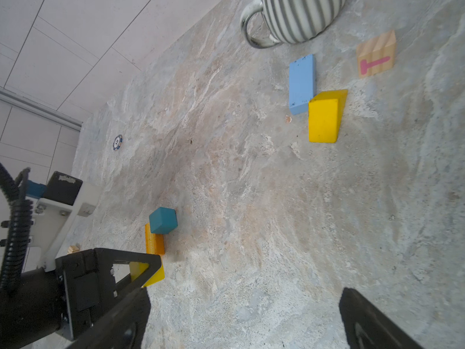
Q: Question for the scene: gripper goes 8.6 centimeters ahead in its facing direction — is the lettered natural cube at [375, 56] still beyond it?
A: yes
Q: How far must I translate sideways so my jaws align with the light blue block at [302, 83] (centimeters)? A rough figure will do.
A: Around 7 centimeters to the right.
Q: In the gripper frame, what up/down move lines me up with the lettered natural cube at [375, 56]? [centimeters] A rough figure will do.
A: Move 11 centimeters up.
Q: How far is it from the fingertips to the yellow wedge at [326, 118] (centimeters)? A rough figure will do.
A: It's 18 centimeters.
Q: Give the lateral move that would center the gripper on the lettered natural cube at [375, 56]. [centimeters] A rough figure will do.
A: Roughly 13 centimeters to the right.
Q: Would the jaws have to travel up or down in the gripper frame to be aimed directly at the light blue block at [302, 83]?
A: Move up.
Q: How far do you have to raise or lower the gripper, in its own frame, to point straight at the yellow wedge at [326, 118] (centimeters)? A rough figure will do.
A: Shift 6 centimeters up.
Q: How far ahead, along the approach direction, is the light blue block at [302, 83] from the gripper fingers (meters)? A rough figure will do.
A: Around 0.19 meters forward.
